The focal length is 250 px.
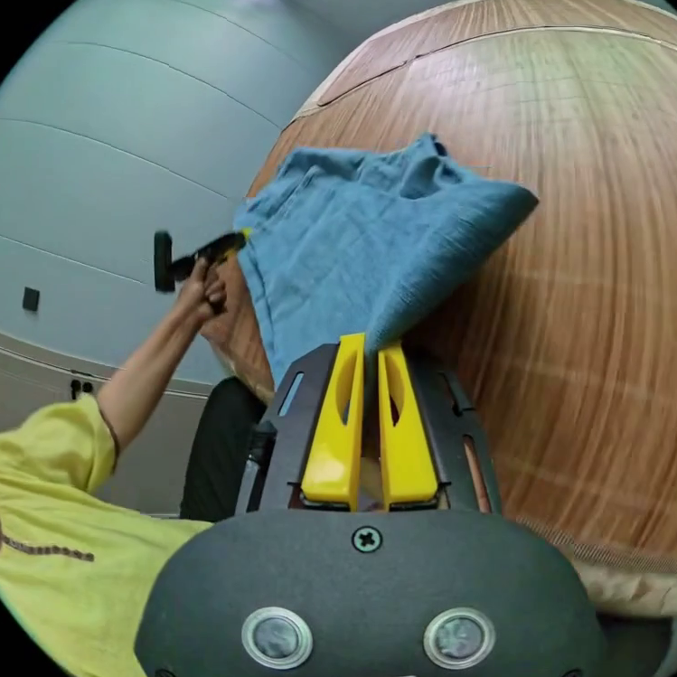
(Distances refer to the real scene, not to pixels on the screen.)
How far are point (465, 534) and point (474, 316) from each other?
0.19 meters

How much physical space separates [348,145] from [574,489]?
0.62 m

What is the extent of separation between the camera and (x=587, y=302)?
126 millimetres

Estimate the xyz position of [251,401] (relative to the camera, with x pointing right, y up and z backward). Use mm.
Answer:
(-177, -125, -486)

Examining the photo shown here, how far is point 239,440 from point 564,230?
55.9 cm

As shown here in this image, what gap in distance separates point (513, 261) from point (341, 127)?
0.56 m

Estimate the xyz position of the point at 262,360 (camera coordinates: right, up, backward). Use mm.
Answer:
(-134, -37, -432)

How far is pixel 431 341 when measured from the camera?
0.22 m

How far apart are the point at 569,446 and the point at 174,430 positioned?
188.2 cm

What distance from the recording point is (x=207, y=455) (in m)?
0.44

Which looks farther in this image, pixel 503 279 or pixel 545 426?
pixel 503 279

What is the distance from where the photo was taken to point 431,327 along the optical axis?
0.22 metres

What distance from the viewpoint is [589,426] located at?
0.11 meters

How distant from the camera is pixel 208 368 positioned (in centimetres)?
150.1

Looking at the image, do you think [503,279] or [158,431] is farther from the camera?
[158,431]

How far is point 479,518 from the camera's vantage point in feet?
0.14

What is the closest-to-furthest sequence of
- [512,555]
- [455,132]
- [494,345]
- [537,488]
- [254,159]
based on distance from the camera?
[512,555] < [537,488] < [494,345] < [455,132] < [254,159]

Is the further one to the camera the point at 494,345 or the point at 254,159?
the point at 254,159

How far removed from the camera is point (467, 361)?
188mm

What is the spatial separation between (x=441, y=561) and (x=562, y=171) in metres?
0.30

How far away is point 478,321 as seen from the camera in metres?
0.19

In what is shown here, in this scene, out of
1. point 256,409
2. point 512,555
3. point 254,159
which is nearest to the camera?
point 512,555

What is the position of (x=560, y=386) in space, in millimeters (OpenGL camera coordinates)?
(155, -33, -130)
